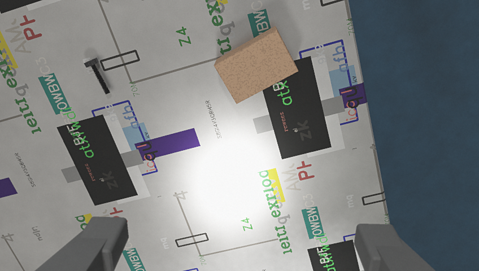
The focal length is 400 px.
**distance from fingertips to the box at (255, 65)? Round it.**
29 cm

**distance from fingertips to the bolt at (97, 73)? Round it.**
36 cm

**distance from fingertips to the point at (31, 90)? Round it.**
41 cm

**distance from fingertips to the point at (322, 224)? Round it.**
40 cm

**distance from fingertips to the point at (347, 118)? Round it.**
35 cm

